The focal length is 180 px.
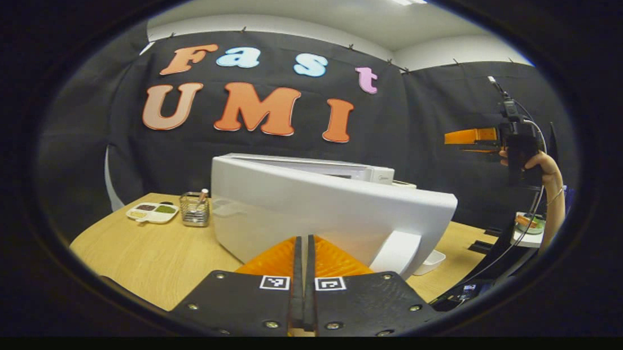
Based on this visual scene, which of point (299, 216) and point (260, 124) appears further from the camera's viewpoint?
point (260, 124)

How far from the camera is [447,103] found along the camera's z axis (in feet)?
2.855

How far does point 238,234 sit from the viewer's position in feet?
0.861

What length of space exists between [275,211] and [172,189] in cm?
85.4

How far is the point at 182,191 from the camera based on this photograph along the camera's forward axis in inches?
29.35

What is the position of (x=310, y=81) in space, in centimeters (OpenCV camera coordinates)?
(0.2, -57.2, 85.3)

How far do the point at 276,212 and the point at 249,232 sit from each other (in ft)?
0.276

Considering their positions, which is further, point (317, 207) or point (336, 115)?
point (336, 115)

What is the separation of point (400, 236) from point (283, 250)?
0.287 feet

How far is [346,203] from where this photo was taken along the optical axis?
143 mm

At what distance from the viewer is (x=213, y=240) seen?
1.266ft

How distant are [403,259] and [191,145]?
908 mm

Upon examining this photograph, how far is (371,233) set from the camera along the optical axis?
5.24 inches

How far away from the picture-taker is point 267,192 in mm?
196

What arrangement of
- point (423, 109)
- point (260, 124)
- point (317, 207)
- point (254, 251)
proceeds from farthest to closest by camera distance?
point (423, 109) → point (260, 124) → point (254, 251) → point (317, 207)

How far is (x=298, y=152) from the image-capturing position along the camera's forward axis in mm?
913

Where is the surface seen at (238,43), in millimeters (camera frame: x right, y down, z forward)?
(-383, -809, 662)

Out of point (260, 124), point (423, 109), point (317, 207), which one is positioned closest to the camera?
point (317, 207)

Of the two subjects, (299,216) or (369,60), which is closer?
(299,216)

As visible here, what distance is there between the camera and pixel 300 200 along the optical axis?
0.167 metres

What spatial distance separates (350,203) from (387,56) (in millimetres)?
2186

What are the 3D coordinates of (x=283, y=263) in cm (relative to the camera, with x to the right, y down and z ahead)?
(-1.6, 6.3, 9.9)

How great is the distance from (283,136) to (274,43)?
63.5cm
